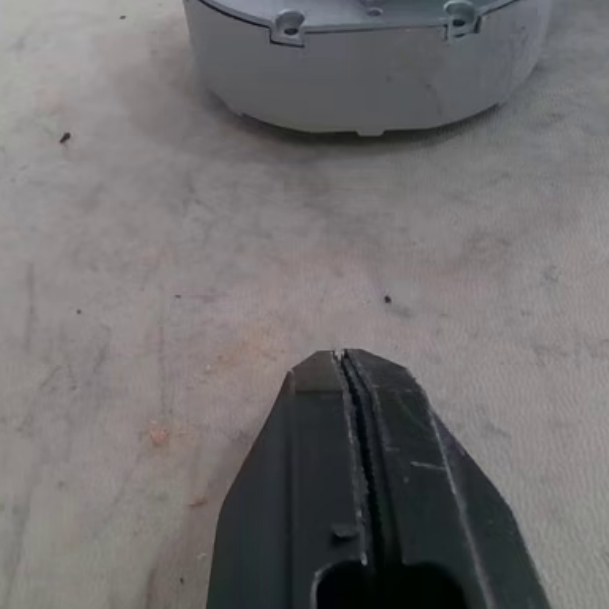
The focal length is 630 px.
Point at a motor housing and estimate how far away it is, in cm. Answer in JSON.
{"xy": [367, 53], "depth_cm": 11.8}
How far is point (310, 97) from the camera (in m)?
0.127
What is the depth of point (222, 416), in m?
0.093
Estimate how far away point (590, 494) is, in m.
0.081
